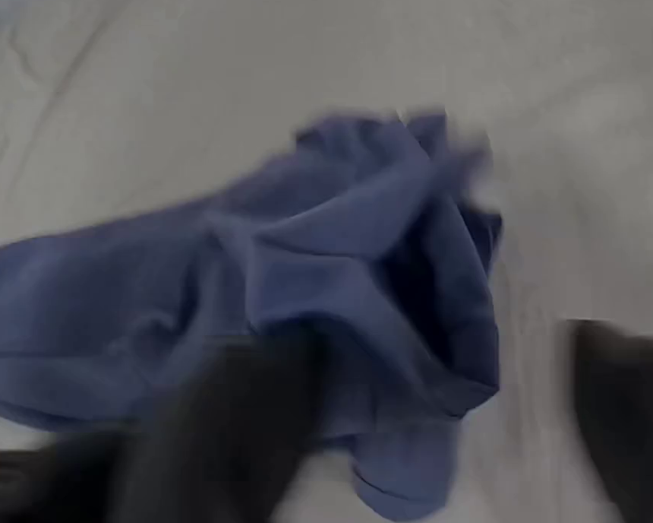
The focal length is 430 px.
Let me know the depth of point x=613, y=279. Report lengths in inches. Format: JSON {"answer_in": 6.8}
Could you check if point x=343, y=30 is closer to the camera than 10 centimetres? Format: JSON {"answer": false}
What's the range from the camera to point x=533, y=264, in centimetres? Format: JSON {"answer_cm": 19.3}
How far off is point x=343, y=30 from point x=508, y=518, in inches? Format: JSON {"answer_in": 13.4}
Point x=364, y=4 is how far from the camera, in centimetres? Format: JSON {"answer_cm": 31.5}
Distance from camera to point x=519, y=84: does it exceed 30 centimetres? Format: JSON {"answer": false}
